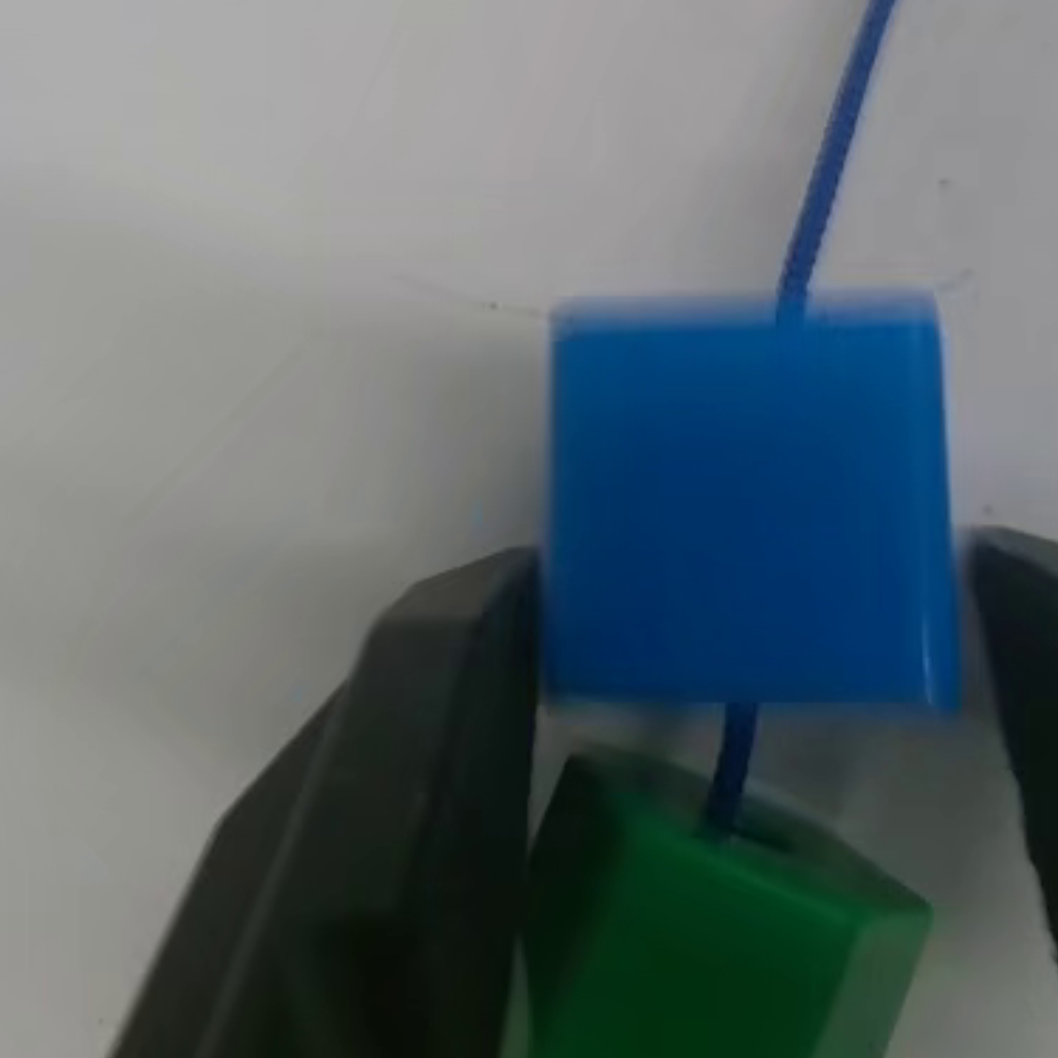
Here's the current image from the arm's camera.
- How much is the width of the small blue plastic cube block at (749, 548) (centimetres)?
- Just about 3.0cm.
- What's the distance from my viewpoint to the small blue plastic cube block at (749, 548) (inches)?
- Maybe 3.3in.
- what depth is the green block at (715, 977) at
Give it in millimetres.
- I'd say 81mm.
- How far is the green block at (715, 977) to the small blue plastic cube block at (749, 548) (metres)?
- It's about 0.032m.
